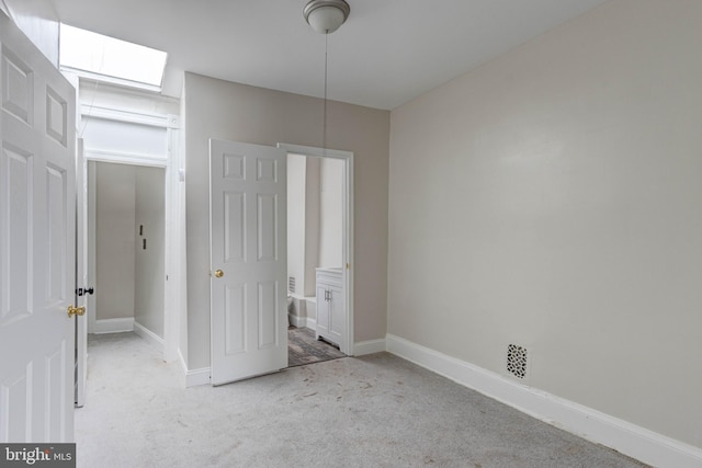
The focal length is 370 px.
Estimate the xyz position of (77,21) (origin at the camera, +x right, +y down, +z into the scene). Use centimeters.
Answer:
(-179, -139, 243)

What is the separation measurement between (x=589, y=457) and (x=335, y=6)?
3045mm

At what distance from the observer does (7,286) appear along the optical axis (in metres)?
1.23

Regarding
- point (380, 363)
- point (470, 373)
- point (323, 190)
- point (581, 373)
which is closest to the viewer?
point (581, 373)

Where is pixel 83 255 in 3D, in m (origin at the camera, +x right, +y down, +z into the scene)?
(-2.13, 0.18, 2.96)

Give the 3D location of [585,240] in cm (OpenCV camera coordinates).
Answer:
(152, 4, 240)

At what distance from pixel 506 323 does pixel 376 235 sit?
1.71 meters

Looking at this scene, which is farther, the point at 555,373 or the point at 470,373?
the point at 470,373

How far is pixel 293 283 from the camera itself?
5.60 metres

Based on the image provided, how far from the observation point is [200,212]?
3258mm

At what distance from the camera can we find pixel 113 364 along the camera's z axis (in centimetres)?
368

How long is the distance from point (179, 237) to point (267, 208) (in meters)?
0.98

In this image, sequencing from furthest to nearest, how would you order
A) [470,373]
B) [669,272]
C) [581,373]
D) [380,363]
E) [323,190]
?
1. [323,190]
2. [380,363]
3. [470,373]
4. [581,373]
5. [669,272]

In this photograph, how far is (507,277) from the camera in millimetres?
2902

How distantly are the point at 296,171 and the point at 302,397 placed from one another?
3406 mm

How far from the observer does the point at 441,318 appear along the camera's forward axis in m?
3.48

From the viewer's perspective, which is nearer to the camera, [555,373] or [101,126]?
[555,373]

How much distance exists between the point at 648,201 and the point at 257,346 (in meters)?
3.08

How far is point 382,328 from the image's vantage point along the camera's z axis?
418 cm

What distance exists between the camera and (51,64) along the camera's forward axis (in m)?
1.57

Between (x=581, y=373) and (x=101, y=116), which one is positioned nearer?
(x=581, y=373)

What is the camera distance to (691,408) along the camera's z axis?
194cm

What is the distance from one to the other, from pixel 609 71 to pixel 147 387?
411cm
